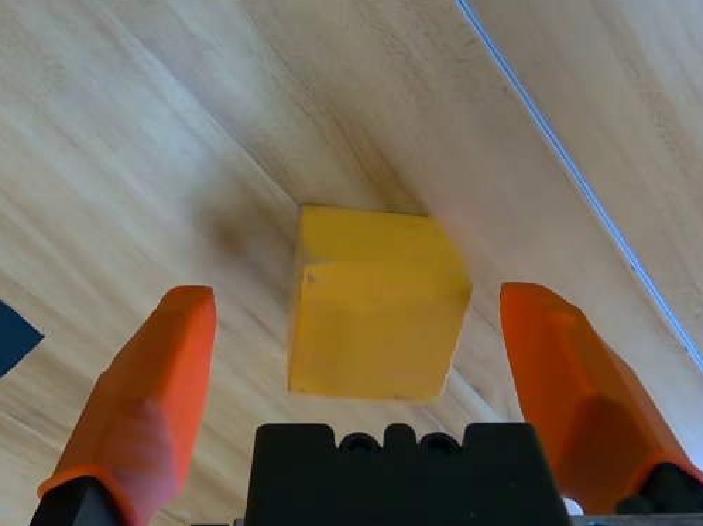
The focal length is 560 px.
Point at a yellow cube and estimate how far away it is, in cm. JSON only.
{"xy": [371, 303], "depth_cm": 12.8}
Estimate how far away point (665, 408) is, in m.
0.205
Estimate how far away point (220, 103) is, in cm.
14.3
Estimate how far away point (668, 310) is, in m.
0.184
